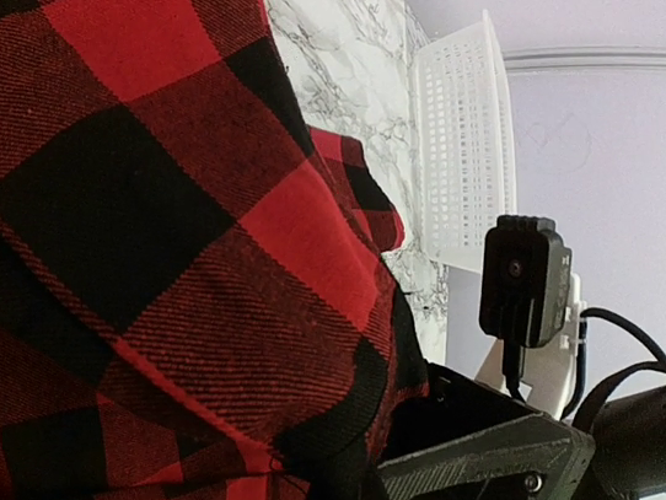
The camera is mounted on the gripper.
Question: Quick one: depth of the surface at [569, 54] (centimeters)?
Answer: About 58.4 cm from the camera.

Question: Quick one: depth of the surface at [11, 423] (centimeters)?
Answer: About 10.1 cm from the camera.

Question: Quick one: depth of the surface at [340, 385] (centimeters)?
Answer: About 7.4 cm from the camera.

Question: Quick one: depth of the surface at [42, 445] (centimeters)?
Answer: About 11.0 cm from the camera.

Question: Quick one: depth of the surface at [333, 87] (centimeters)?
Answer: About 30.7 cm from the camera.

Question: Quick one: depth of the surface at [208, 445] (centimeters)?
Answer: About 18.4 cm from the camera.

